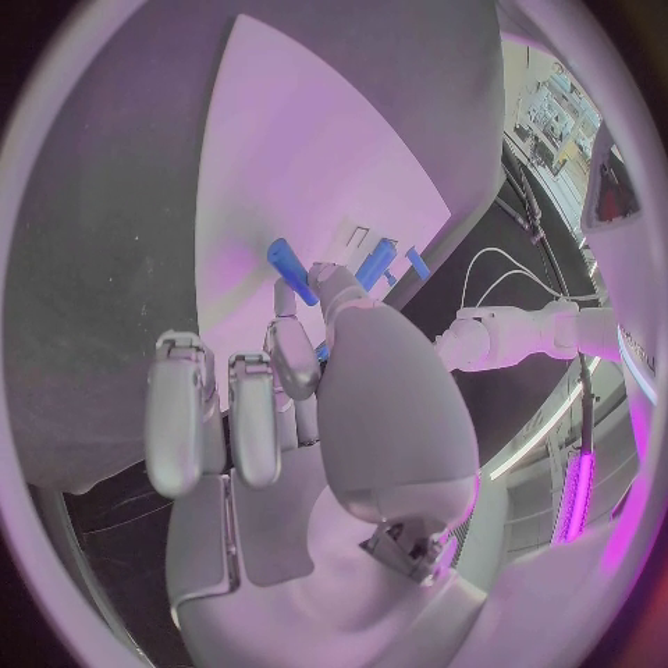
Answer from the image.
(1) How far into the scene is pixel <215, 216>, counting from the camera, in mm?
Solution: Looks like 79 millimetres.
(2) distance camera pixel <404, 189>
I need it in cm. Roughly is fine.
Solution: 15 centimetres.
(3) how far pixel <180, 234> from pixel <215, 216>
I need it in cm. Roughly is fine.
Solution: Estimated: 2 centimetres.
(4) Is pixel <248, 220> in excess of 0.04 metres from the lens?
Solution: Yes.
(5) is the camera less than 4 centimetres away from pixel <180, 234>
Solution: No.
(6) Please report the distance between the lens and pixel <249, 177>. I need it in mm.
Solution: Depth: 76 millimetres.
